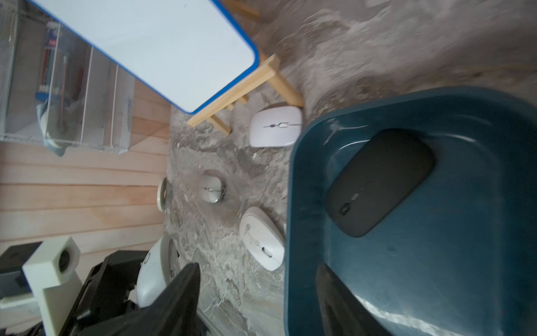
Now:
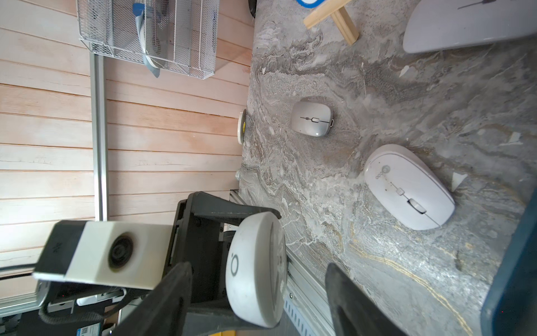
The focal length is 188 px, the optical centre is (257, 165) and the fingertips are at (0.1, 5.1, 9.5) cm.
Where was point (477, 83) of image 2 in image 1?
[283, 166]
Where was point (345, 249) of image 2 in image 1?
[242, 301]
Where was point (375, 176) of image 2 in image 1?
[244, 233]
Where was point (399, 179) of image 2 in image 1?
[255, 234]
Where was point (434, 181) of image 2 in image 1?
[272, 232]
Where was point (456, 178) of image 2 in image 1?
[284, 227]
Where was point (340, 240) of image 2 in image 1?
[238, 293]
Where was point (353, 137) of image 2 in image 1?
[236, 202]
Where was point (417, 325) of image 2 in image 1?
out of view
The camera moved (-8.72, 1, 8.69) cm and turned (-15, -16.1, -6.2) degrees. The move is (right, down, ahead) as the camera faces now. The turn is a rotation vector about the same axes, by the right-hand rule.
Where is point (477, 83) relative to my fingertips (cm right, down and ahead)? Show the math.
In image 1: (283, 166)
Lens distortion: small
Corrected for the turn = (283, 166) rotated by (15, 16.1, 6.2) degrees = (345, 120)
Disparity in x = 345 - 477 = -132 px
Pixels from centre = 345 - 257 = 88 px
Depth = (focal length × move right - pixels from centre × move ahead) / disparity = (188 × (-8.72) - 88 × 8.69) / (-132) = (-1639.36 - 764.72) / (-132) = -2404.08 / (-132) = 18.2 cm
Right of the camera ≈ 21.3 cm
Down from the camera ≈ -7.4 cm
Offset = (right, down, depth) - fingertips = (21.3, -7.4, 18.2) - (0.1, 5.1, 9.5) = (21.2, -12.5, 8.7) cm
Is that point where the fingertips would close? no
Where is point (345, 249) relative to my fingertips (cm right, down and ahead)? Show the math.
In image 1: (242, 301)
Lens distortion: small
Corrected for the turn = (242, 301) rotated by (15, 16.1, 6.2) degrees = (284, 238)
Disparity in x = 284 - 345 = -61 px
Pixels from centre = 284 - 257 = 27 px
Depth = (focal length × move right - pixels from centre × move ahead) / disparity = (188 × (-8.72) - 27 × 8.69) / (-61) = (-1639.36 - 234.63) / (-61) = -1873.99 / (-61) = 30.7 cm
Right of the camera ≈ 14.5 cm
Down from the camera ≈ 12.9 cm
Offset = (right, down, depth) - fingertips = (14.5, 12.9, 30.7) - (0.1, 5.1, 9.5) = (14.4, 7.8, 21.2) cm
Is that point where the fingertips would close? no
